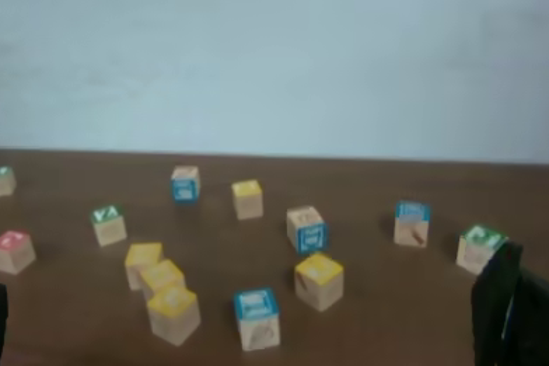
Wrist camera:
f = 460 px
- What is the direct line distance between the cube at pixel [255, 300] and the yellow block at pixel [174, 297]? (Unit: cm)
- Close to 6.7 centimetres.
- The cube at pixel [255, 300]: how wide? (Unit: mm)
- roughly 30 millimetres
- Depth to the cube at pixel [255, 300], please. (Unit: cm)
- Its depth is about 36.0 centimetres.
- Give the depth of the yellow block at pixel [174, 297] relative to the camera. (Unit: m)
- Depth: 0.372 metres.
